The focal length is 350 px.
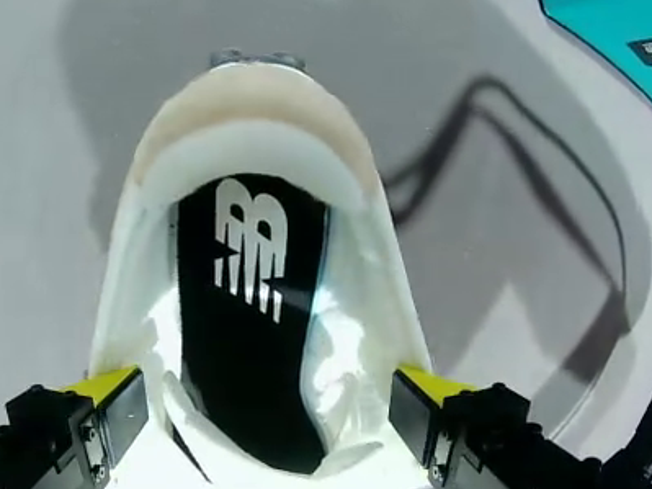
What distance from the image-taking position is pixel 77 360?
166 millimetres

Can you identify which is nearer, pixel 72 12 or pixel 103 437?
pixel 103 437

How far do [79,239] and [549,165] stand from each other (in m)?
0.317

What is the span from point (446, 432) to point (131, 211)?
103 millimetres

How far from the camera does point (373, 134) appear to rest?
0.183 meters

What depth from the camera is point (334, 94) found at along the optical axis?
6.82 inches

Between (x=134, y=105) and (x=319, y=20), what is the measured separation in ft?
0.361

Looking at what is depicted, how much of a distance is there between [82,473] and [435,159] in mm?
213

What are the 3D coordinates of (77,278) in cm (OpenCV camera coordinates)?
(-13.9, 1.9, 15.9)

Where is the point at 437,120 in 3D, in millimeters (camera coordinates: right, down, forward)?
(68, -73, 190)

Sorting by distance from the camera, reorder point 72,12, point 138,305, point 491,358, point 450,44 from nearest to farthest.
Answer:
1. point 138,305
2. point 72,12
3. point 450,44
4. point 491,358

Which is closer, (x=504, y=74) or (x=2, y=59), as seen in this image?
(x=2, y=59)

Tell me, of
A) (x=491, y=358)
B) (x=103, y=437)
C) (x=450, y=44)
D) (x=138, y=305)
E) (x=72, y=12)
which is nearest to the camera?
(x=103, y=437)

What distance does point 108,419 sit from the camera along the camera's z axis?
69 mm

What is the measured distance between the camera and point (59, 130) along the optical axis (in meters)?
0.140

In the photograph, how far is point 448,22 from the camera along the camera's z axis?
0.180 metres

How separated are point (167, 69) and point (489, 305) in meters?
0.250

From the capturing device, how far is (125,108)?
0.148 metres

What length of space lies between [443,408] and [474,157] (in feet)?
0.552

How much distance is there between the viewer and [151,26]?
0.465 feet

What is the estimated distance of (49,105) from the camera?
0.444 ft

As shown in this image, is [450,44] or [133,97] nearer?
[133,97]

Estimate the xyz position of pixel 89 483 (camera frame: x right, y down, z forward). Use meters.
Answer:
(-0.055, 0.059, 0.055)
